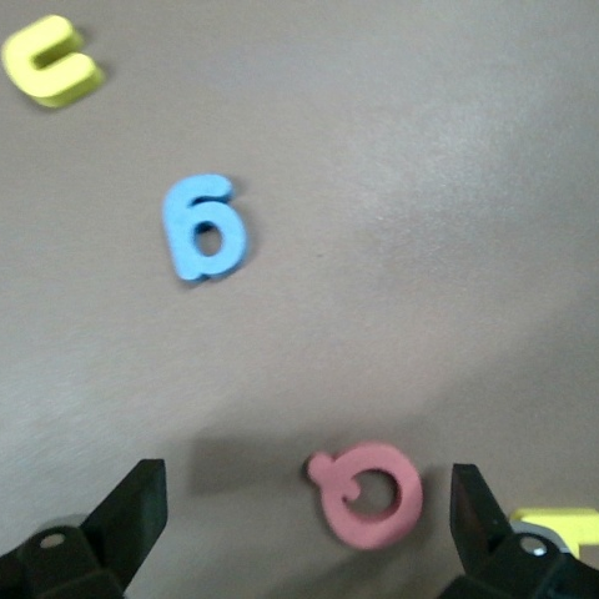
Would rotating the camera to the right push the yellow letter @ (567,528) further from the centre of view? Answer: No.
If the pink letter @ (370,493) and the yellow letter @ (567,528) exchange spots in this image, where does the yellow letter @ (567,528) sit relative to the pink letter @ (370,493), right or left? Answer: Left.
